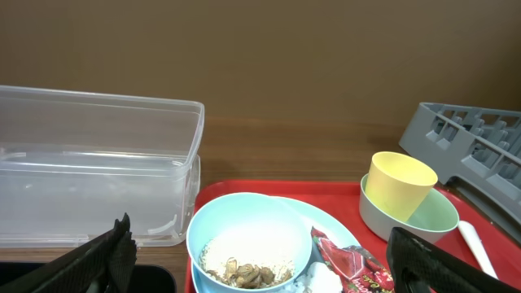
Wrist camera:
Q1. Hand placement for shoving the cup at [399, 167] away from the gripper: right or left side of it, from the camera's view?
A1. left

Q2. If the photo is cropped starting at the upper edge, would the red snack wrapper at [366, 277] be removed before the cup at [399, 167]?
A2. no

